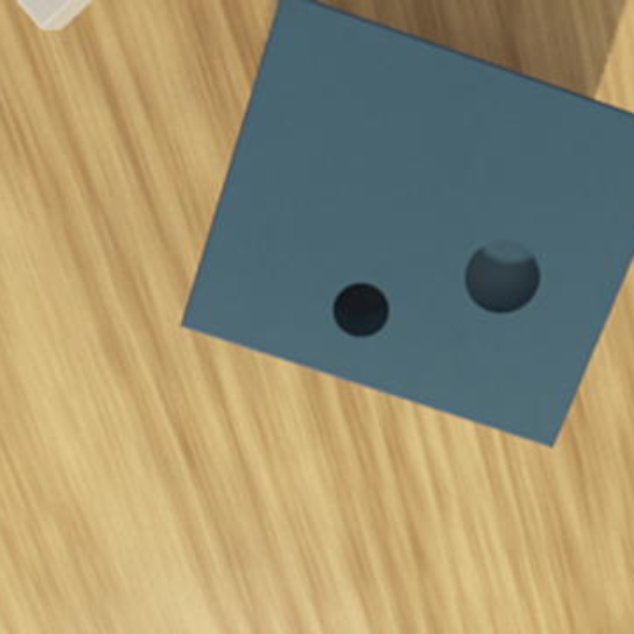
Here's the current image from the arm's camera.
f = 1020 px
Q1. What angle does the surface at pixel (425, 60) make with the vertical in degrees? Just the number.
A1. 90

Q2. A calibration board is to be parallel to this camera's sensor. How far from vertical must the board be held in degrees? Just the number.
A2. 74

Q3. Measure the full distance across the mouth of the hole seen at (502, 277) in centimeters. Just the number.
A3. 1

